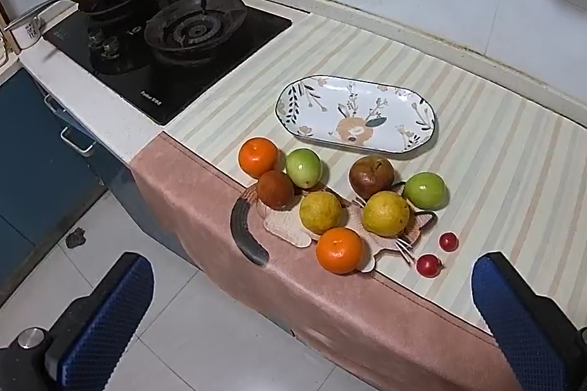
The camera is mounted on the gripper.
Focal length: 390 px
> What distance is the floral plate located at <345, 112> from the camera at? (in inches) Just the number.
27.3
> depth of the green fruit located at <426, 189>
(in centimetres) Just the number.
53.8
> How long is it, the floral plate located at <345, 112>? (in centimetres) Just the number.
28.0
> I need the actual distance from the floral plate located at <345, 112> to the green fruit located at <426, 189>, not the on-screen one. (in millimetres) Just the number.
222
